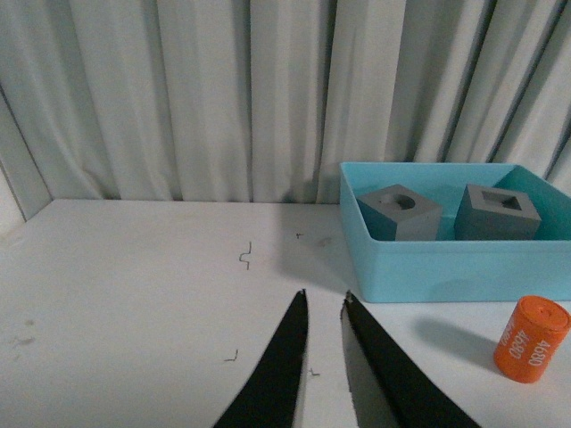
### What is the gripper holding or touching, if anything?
The gripper isn't holding or touching any object.

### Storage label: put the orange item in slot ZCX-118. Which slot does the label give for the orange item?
The label gives slot ZCX-118.

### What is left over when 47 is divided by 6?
A remainder of 5

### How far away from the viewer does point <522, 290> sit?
Estimated at 17.9 inches.

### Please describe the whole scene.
A white tabletop stands in front of pale grey curtains. On the right is a blue bin with two grey blocks in it that have holes in them, and an orange cylinder with pale markings sits in front of the bin. Two dark gripper fingers reach in from the bottom edge.

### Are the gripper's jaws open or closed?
The gripper looks open, with a gap between its two fingertips.

